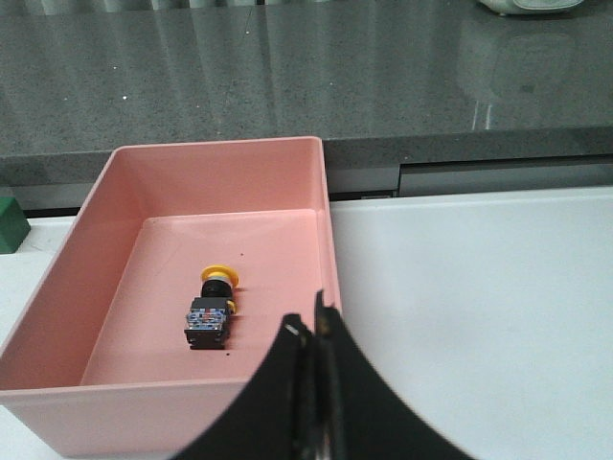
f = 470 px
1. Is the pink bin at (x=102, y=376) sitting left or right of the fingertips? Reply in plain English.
To reach the pink bin, the hand has to go left.
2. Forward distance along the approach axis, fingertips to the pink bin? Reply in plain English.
In the gripper's forward direction, the gap from the tips to the pink bin measures 25 cm.
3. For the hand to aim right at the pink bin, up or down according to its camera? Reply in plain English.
For pointing at the pink bin, the required shift in the wrist image is down.
